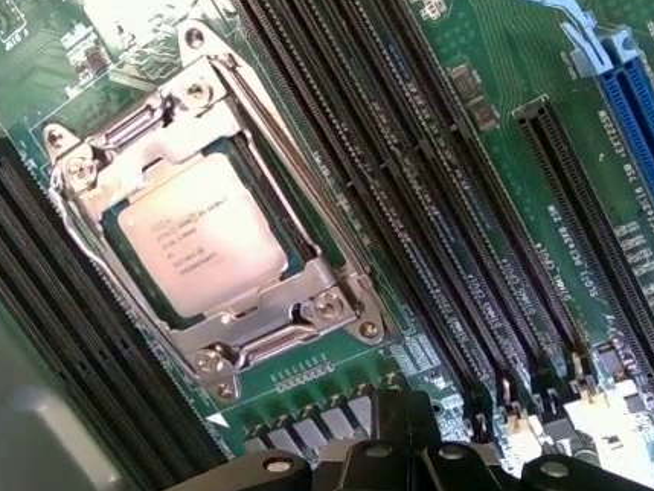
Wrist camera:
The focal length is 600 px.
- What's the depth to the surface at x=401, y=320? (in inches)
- Roughly 6.9 in.
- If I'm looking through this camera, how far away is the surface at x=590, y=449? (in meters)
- Roughly 0.174 m.
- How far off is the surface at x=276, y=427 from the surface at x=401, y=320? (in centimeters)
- Roughly 5.9 cm.
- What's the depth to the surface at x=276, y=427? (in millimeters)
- Roughly 200 mm.
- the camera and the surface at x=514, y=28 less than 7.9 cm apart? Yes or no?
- No.
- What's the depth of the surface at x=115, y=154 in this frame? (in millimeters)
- Roughly 176 mm.
